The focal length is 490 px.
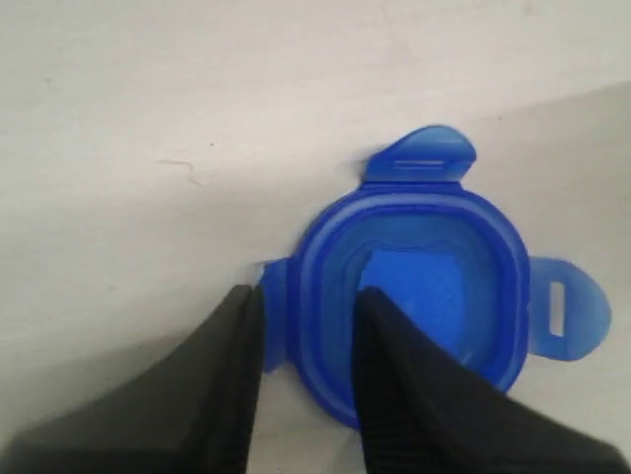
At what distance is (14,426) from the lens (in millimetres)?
152

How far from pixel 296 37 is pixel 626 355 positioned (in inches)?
6.30

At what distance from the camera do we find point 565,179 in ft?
0.56

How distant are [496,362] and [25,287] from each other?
0.15 metres

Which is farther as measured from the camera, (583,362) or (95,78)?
(583,362)

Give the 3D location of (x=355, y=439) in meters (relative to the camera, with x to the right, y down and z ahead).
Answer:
(0.013, 0.067, 0.165)

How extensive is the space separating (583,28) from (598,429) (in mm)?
141

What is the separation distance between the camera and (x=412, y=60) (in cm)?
16.1

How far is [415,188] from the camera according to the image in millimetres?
159

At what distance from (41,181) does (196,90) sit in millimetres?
54

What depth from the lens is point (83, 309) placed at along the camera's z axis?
152 millimetres

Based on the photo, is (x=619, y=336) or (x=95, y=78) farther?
(x=619, y=336)

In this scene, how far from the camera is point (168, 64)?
0.15 metres

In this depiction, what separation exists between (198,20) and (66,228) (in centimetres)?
7.6

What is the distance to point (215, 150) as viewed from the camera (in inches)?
6.07

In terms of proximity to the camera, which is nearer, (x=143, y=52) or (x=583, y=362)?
(x=143, y=52)

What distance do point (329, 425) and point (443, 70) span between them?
0.12 m

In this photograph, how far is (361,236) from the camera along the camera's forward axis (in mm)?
159

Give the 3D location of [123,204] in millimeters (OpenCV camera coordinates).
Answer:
(-60, -10, 152)

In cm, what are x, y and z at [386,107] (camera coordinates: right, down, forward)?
(2.4, -4.3, 16.0)

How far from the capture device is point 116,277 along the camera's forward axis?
0.502 feet
